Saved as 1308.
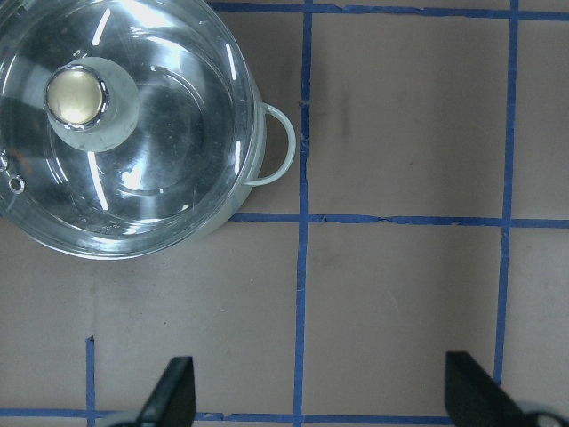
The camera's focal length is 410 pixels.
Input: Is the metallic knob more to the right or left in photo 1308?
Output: left
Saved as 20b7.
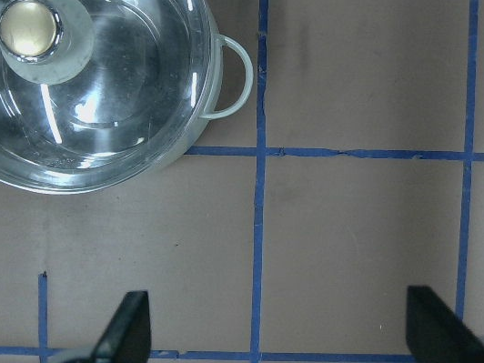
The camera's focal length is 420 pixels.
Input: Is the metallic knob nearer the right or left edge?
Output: left
